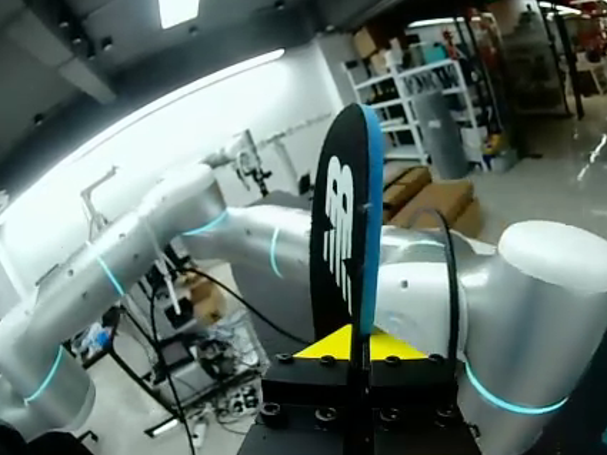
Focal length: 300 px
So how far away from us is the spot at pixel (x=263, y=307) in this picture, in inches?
Roughly 45.3 in from the viewpoint.
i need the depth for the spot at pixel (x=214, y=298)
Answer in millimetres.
Close to 2774 mm.
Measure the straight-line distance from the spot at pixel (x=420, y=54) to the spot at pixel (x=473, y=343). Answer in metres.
Close to 4.383 m.
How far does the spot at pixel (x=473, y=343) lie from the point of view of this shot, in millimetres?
About 177 mm from the camera.
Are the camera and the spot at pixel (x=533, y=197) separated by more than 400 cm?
No
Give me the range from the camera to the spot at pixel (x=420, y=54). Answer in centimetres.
The depth is 348.3 cm.
